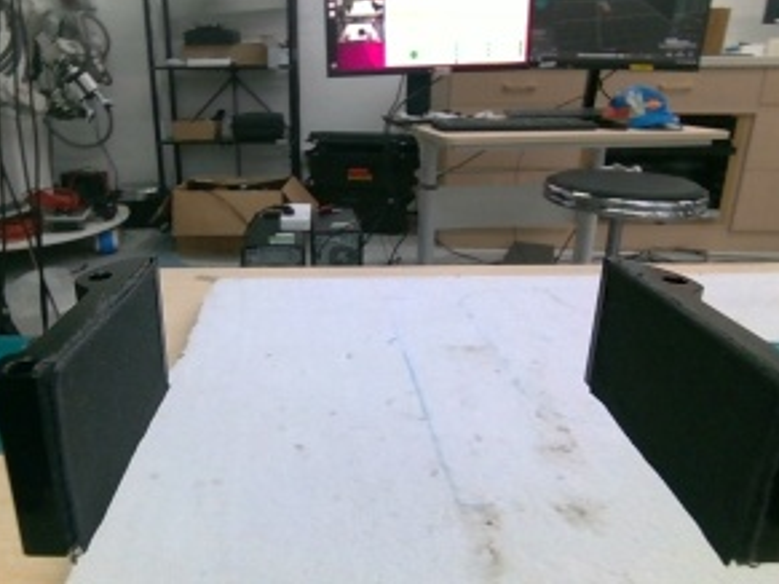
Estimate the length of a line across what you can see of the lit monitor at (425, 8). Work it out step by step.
Physical span ≈ 62.8 cm
Edge pixels: (325, 8), (531, 8)
Span in the image = 531 - 325 = 206 px
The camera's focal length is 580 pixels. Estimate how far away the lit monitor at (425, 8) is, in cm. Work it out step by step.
Distance from the camera = focal length · physical span / span in the image = 580 · 62.8 / 206 = 176.8 cm
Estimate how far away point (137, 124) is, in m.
3.262
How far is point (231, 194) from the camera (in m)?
2.607
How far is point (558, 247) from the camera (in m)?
2.770
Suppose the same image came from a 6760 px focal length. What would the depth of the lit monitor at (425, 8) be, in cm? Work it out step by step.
Distance from the camera = focal length · physical span / span in the image = 6760 · 62.8 / 206 = 2060.8 cm
